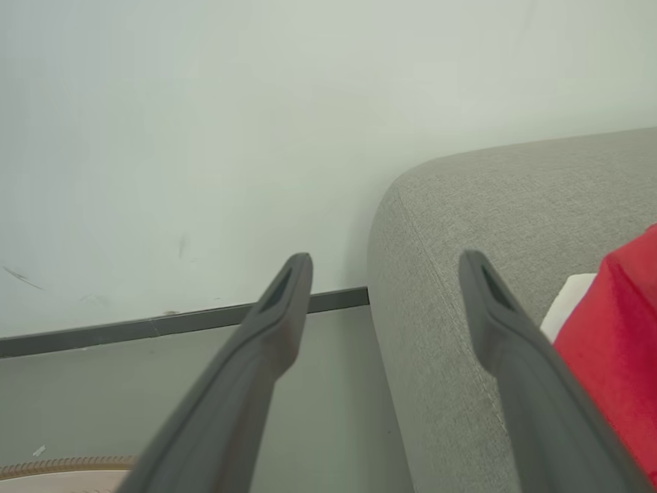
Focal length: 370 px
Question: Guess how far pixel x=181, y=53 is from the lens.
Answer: Measured from the camera, pixel x=181, y=53 is 42.3 cm away.

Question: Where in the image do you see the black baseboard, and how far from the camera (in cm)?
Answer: x=111, y=331, 68.2 cm

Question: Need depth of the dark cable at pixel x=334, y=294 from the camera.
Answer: I don't see the dark cable anywhere in the frame.

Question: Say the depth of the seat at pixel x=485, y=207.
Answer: The camera is separated from the seat at pixel x=485, y=207 by 30.7 cm.

